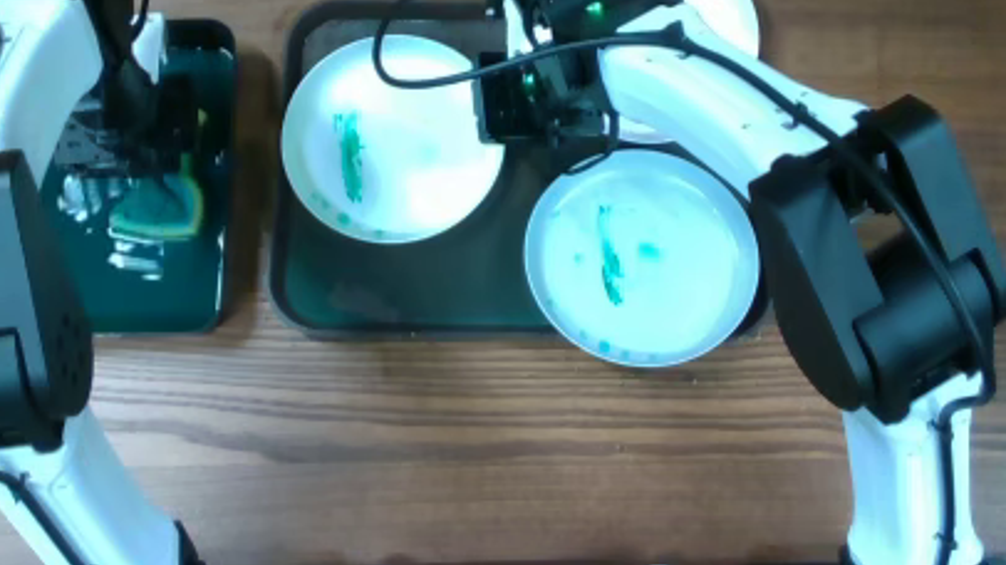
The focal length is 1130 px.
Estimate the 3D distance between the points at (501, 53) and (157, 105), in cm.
25.5
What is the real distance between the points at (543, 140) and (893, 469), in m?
0.376
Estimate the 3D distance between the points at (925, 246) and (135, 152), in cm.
54.8
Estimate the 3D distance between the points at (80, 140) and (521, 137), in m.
0.324
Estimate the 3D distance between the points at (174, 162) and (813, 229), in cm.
51.0
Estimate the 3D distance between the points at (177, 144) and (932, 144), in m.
0.530
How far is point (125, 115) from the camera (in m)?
0.775
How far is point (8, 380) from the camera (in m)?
0.490
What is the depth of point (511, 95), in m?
0.849
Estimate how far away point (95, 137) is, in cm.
80.0
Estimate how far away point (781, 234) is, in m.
0.507
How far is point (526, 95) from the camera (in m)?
0.828
